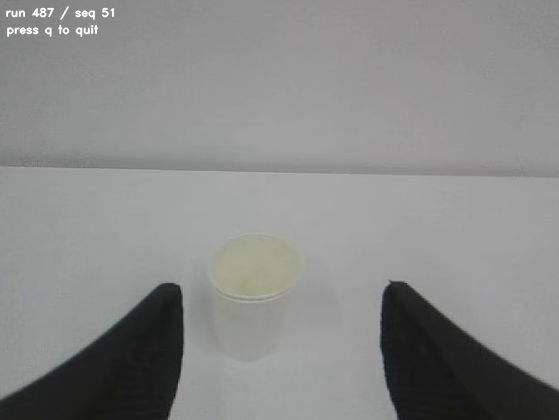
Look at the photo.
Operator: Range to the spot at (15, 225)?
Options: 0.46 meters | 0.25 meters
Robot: 0.46 meters
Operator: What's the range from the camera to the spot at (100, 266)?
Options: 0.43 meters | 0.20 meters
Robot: 0.43 meters
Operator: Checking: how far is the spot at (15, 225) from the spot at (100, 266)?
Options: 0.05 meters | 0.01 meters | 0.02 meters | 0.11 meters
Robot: 0.11 meters
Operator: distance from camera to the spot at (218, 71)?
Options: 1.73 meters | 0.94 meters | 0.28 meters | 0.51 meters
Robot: 0.51 meters
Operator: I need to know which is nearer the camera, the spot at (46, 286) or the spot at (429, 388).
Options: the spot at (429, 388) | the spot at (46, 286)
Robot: the spot at (429, 388)
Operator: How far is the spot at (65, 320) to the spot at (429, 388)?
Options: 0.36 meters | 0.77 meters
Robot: 0.36 meters
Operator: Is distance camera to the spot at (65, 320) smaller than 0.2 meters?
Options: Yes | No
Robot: No
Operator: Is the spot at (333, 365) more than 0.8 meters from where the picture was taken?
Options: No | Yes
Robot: No
